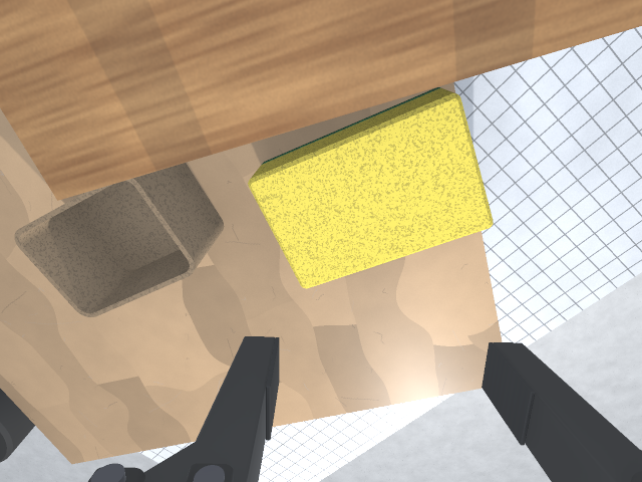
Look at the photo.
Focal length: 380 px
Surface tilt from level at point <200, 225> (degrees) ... 90
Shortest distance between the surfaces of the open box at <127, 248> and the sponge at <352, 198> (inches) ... 1.6
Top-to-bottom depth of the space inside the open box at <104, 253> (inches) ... 2.0
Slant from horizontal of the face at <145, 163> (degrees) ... 0
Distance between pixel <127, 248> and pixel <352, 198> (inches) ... 6.3
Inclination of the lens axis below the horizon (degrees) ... 64
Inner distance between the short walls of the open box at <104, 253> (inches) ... 3.0
